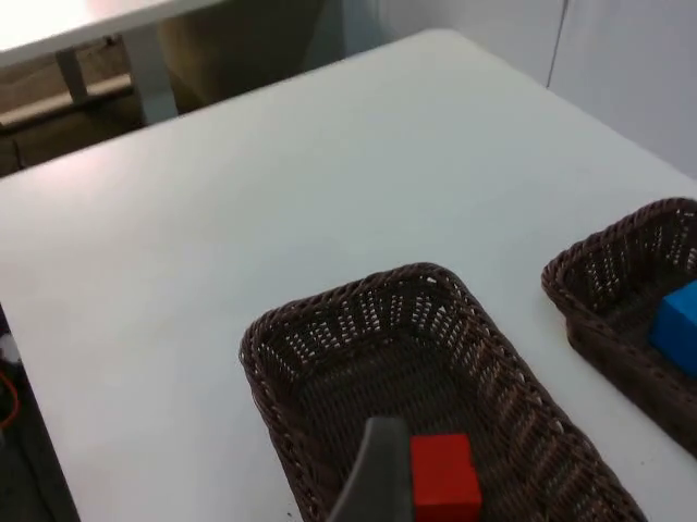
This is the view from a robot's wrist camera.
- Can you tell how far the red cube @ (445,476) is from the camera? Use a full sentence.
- The red cube @ (445,476) appears at a camera distance of 43.5 centimeters.
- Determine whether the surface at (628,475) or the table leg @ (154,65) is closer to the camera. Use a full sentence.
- In the depth comparison of the surface at (628,475) and the table leg @ (154,65), the closer one is the surface at (628,475).
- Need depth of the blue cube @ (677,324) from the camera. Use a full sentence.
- In camera coordinates, the blue cube @ (677,324) has a depth of 52.6 centimeters.
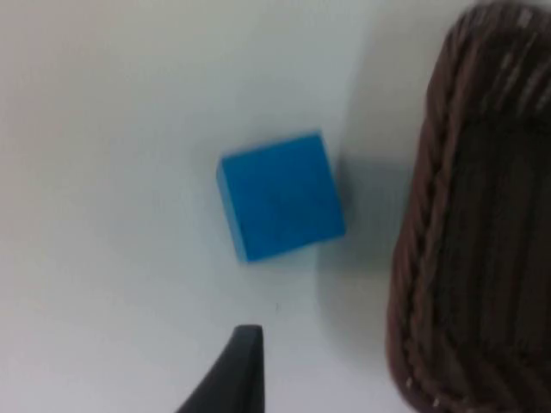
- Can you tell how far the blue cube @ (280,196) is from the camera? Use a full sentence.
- The blue cube @ (280,196) appears at a camera distance of 24.4 centimeters.
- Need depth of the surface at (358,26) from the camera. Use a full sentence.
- In camera coordinates, the surface at (358,26) has a depth of 30.7 centimeters.
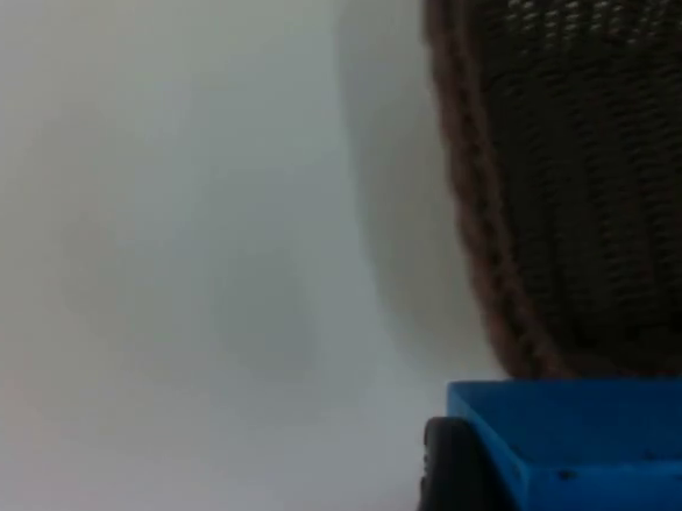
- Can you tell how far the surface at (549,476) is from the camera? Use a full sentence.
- The surface at (549,476) appears at a camera distance of 8.7 centimeters.
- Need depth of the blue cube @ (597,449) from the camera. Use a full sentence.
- In camera coordinates, the blue cube @ (597,449) has a depth of 9.3 centimeters.
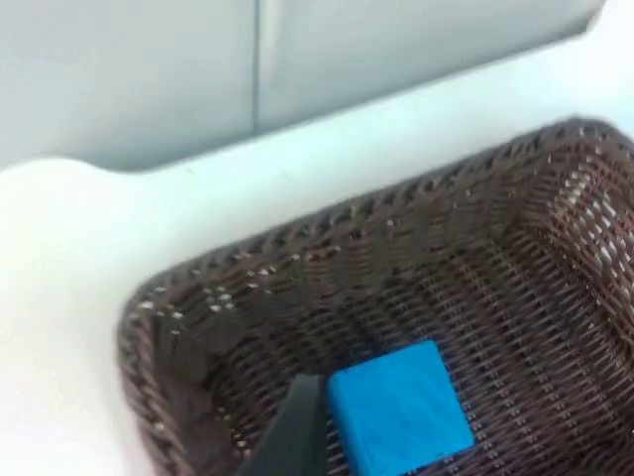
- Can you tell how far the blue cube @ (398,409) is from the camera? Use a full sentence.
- The blue cube @ (398,409) appears at a camera distance of 26.5 centimeters.
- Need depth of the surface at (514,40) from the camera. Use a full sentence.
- In camera coordinates, the surface at (514,40) has a depth of 47.0 centimeters.
